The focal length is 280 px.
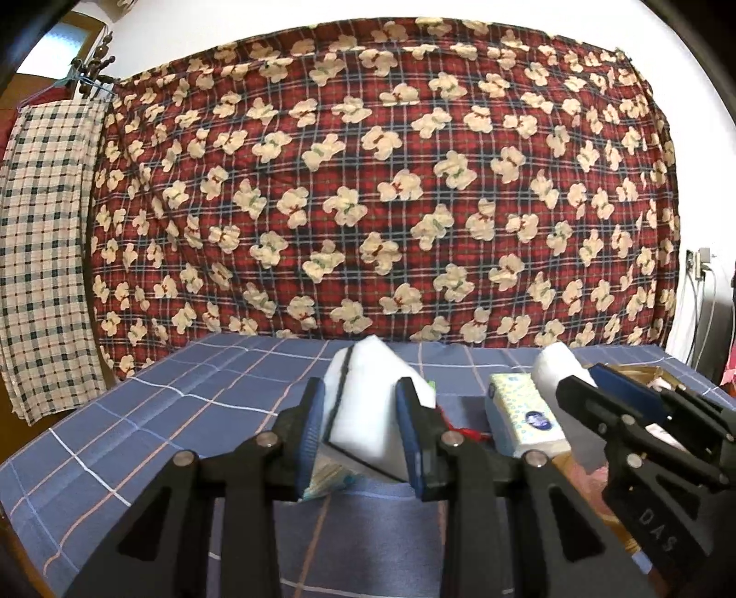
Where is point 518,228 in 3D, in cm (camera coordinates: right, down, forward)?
(29.7, -16.2, 45.0)

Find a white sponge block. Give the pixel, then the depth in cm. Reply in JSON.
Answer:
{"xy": [368, 404], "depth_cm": 10.5}

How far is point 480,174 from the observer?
425mm

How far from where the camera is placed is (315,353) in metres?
0.48

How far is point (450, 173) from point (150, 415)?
0.58 meters

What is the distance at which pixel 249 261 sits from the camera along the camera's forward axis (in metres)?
0.51

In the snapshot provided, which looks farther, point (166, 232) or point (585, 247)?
point (166, 232)

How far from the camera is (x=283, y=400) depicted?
330mm

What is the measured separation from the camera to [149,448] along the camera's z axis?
20.4cm

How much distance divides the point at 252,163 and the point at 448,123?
37.6 cm

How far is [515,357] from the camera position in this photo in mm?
458

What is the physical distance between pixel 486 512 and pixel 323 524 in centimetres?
16.5

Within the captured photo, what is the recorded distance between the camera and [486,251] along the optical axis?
46.8 cm

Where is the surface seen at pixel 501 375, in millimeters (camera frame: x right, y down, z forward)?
(160, 68, 285)

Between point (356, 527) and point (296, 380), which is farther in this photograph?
point (296, 380)

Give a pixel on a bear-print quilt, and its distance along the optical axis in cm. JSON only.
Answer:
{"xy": [391, 208], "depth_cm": 45.6}

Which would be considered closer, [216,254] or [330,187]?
[330,187]

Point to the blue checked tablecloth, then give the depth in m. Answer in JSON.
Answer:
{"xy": [185, 414], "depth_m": 0.274}

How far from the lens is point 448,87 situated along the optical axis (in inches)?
15.80

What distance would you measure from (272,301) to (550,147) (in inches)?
25.56
